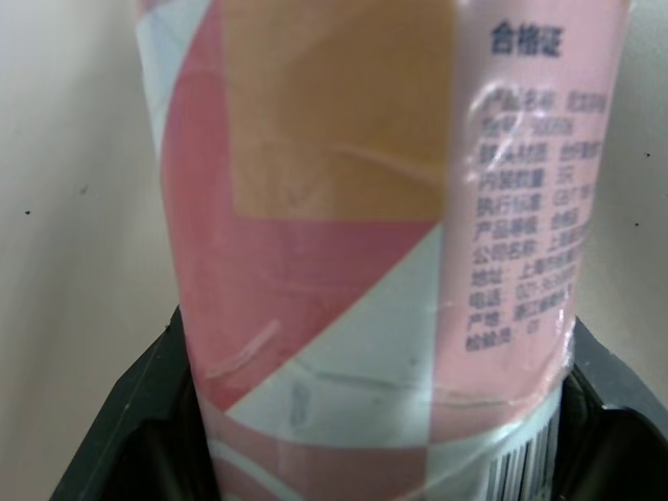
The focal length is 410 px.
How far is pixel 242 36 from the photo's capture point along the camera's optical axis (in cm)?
4.8

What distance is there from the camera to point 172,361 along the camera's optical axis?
6.7 centimetres

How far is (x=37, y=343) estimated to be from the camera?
0.12 metres

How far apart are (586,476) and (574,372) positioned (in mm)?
16

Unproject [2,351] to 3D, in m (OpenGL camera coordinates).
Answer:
(-0.094, -0.028, -0.114)

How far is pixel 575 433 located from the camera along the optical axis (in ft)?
0.20

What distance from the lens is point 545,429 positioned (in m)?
0.06

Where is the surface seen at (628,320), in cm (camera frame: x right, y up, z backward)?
(8.1, -1.9, -11.1)

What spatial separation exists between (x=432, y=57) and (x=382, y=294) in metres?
0.03

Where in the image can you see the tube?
(355, 209)

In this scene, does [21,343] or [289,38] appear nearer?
[289,38]

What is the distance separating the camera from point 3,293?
0.402 feet

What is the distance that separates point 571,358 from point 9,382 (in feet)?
0.44

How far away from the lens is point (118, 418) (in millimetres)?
60

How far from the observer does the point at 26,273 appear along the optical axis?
0.12 metres
